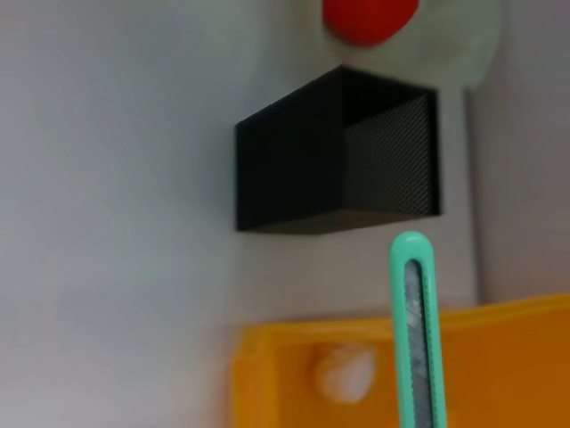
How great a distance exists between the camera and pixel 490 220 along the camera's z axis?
18.84 inches

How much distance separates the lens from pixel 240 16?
1.213 feet

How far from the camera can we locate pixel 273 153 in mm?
313

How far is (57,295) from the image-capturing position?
285 mm

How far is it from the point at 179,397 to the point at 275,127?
0.544ft

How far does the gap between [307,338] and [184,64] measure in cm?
18.6

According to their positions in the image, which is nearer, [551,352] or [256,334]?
[256,334]

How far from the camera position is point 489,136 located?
0.480 m

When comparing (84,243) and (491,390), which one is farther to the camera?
(491,390)

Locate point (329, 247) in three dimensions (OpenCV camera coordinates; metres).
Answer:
(0.028, 0.023, 0.389)

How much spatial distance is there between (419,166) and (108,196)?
178 millimetres

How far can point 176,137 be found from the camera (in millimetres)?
333

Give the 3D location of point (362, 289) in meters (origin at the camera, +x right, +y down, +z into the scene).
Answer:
(0.053, 0.055, 0.401)

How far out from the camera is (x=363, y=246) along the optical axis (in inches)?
16.04

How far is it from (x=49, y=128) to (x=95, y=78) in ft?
0.131

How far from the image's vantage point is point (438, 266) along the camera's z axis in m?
0.450

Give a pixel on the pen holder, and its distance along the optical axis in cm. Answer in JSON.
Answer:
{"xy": [339, 157], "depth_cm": 26.2}

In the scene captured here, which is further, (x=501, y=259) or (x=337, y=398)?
(x=501, y=259)
